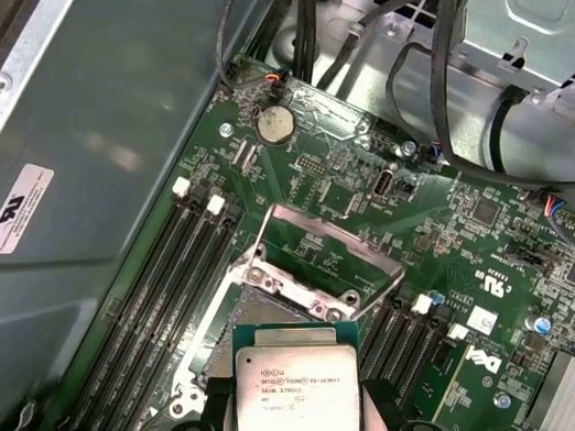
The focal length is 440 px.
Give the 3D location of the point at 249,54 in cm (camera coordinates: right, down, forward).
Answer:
(-2.3, -9.7, 25.9)

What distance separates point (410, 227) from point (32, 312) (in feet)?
0.61

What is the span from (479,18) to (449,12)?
0.01 metres

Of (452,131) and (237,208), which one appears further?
(452,131)

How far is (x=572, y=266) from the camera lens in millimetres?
237

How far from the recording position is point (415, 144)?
24.0 cm

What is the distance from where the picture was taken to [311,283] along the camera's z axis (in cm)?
23.6

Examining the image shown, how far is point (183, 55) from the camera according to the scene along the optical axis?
0.622 feet

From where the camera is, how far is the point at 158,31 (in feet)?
0.52

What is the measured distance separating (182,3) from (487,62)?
120 millimetres

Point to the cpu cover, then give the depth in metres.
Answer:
[293, 286], 0.226 metres

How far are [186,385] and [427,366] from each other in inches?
4.95

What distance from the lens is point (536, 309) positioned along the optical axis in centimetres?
23.5

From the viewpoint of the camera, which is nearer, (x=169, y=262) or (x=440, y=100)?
(x=440, y=100)

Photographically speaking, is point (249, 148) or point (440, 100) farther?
point (249, 148)

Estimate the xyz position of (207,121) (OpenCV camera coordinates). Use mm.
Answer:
(-45, -53, 242)

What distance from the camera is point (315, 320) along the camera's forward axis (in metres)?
0.23

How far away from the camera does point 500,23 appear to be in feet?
0.53
